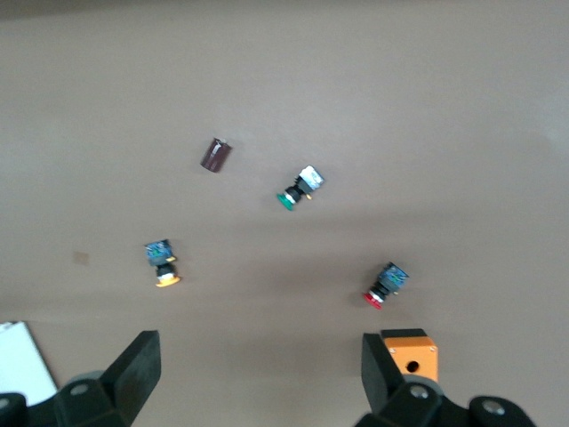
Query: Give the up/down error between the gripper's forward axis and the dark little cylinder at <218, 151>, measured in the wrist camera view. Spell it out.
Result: up by twelve centimetres
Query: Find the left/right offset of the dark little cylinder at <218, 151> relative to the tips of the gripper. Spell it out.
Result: left by ten centimetres
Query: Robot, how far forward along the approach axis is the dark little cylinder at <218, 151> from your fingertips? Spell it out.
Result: forty-two centimetres
